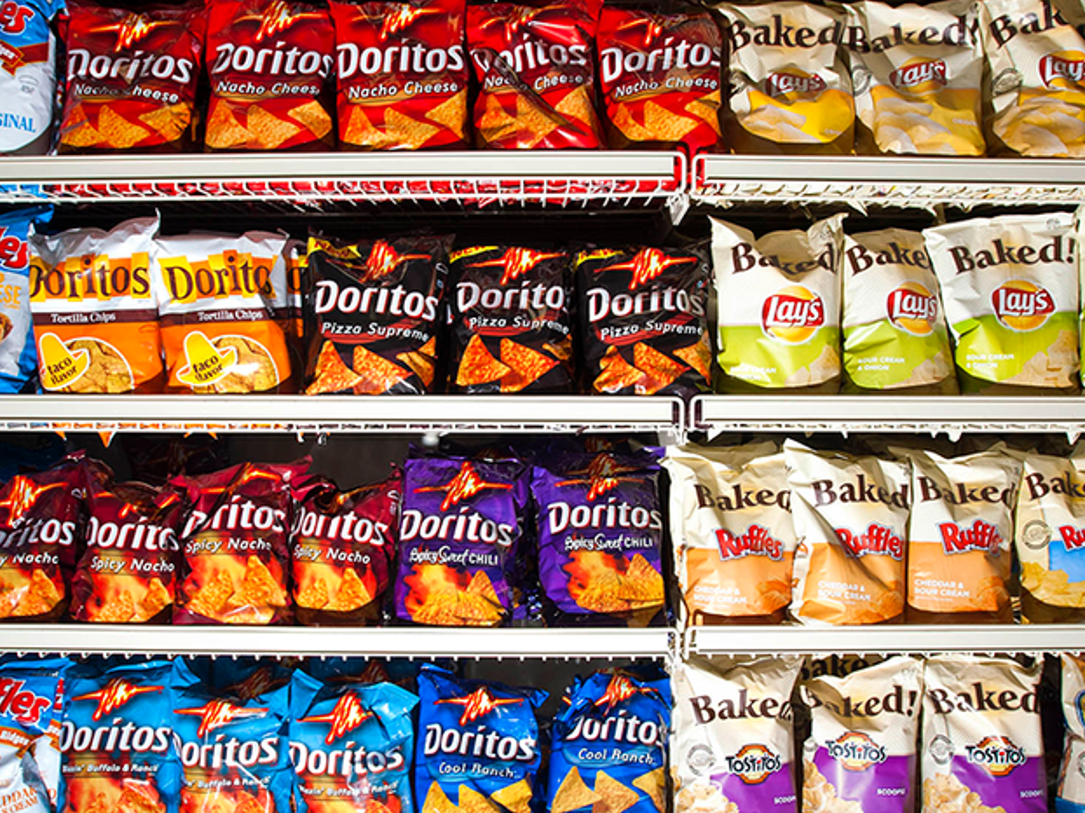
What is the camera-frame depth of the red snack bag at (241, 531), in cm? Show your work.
Opposite edges: (244, 462), (243, 625)
Physical size across the view: about 32.7 cm
Size in the image = sqrt((244 - 243)^2 + (625 - 462)^2) = 163 px
Focal length: about 870 px
Distance = focal length * physical size / size in the image = 870 * 32.7 / 163 = 174.5 cm
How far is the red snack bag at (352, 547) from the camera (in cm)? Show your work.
Opposite edges: (320, 475), (320, 625)
Physical size across the view: about 30.3 cm
Size in the image = 625 - 475 = 150 px
Distance = focal length * physical size / size in the image = 870 * 30.3 / 150 = 175.7 cm
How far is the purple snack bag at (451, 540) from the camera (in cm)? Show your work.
Opposite edges: (459, 457), (459, 625)
Physical size across the view: about 33.7 cm
Size in the image = 625 - 457 = 168 px
Distance = focal length * physical size / size in the image = 870 * 33.7 / 168 = 174.5 cm
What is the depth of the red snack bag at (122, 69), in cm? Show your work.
Opposite edges: (129, 8), (129, 152)
Physical size across the view: about 28.7 cm
Size in the image = 152 - 8 = 144 px
Distance = focal length * physical size / size in the image = 870 * 28.7 / 144 = 173.4 cm
